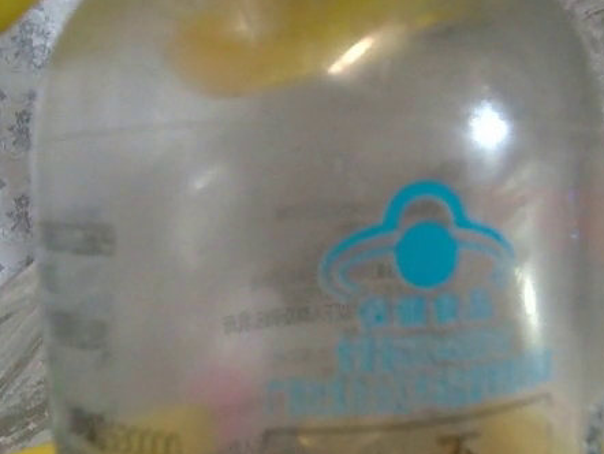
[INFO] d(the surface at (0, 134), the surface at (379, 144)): 58.8 cm
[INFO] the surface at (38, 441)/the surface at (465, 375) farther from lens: the surface at (38, 441)
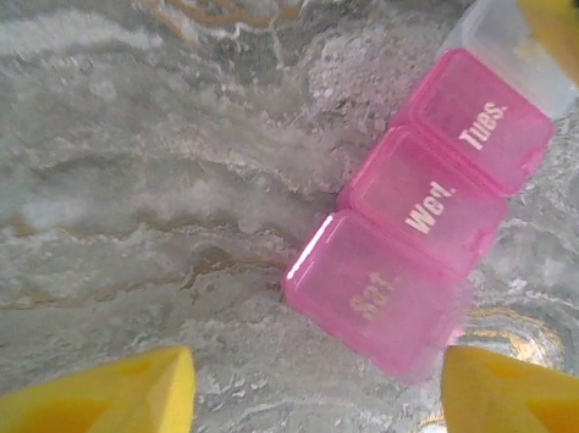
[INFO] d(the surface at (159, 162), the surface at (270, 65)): 4.4 cm
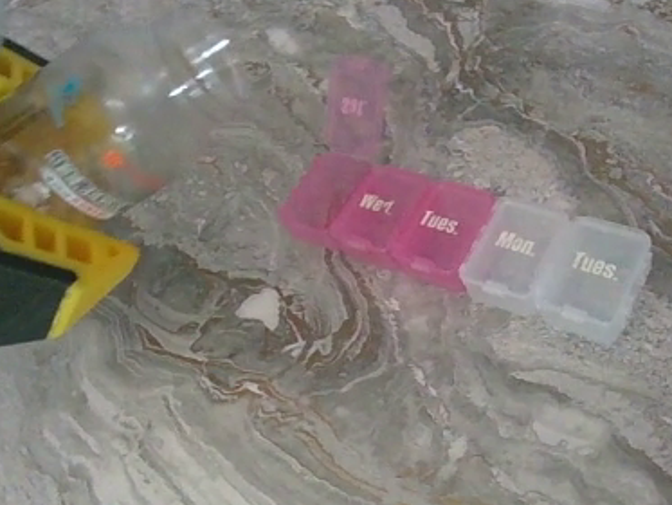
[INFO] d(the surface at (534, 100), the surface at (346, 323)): 13.6 cm
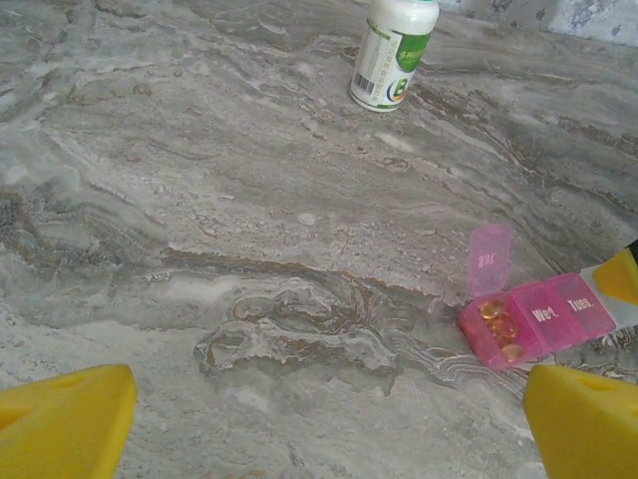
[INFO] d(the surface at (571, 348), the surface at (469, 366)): 7.4 cm
